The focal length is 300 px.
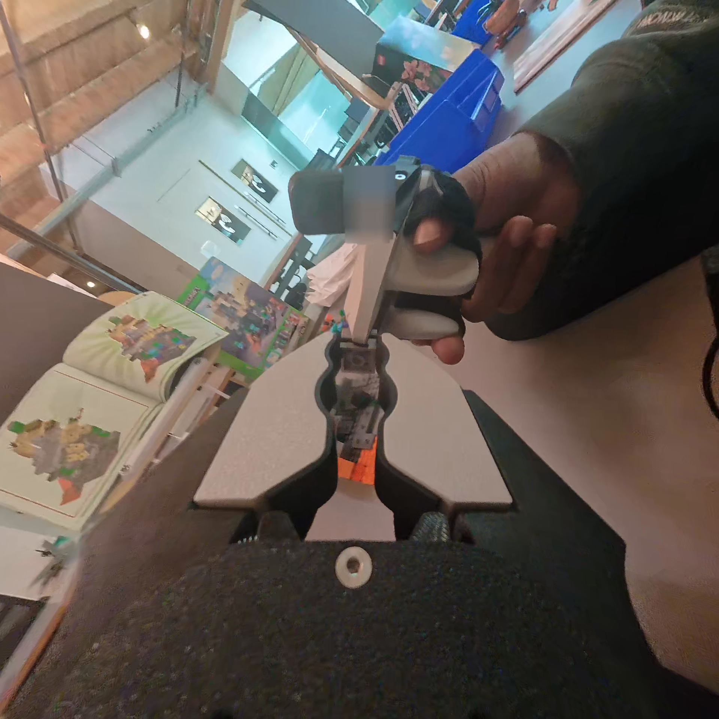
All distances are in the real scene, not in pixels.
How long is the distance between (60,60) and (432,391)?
17.425 feet

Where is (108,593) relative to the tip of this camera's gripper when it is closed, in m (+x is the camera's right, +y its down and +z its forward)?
(-0.039, 0.047, -0.095)

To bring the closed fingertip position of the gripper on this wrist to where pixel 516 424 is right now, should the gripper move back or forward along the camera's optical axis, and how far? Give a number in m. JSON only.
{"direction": "forward", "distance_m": 0.062}

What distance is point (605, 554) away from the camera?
0.055 m

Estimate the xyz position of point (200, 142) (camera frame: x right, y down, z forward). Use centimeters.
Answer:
(-261.3, -357.4, 495.9)

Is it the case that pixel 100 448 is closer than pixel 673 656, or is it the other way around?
pixel 673 656

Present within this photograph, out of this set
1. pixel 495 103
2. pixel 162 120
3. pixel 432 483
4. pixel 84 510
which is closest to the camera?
pixel 432 483

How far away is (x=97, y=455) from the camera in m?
0.445

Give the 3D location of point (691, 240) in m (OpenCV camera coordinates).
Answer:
(0.194, -0.070, 0.177)

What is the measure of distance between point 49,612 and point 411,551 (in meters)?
2.634

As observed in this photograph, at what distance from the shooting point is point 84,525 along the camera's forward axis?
1.369 ft

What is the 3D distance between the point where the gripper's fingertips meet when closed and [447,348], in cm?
5.2

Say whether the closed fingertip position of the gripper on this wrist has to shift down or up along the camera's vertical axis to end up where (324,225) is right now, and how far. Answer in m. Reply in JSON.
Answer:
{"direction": "up", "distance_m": 0.095}

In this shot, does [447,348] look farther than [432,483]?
Yes

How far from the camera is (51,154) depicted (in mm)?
3349

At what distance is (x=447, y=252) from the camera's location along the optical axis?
0.481 ft

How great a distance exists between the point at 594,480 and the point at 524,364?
0.090 metres

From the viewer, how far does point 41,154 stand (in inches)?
129.03

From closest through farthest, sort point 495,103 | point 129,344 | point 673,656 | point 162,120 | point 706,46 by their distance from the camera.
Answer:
point 673,656, point 706,46, point 129,344, point 495,103, point 162,120

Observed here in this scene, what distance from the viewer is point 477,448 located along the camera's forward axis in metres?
0.075

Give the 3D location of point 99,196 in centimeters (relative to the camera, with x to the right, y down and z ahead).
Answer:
(-349.2, -218.1, 404.4)

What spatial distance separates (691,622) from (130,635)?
0.181 m

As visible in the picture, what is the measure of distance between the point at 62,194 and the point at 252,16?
162.37 inches

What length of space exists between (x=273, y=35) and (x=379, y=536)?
740.7cm

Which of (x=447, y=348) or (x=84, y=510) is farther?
(x=84, y=510)

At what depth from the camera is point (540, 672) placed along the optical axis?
0.039 m

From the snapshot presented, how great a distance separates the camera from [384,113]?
312.8 centimetres
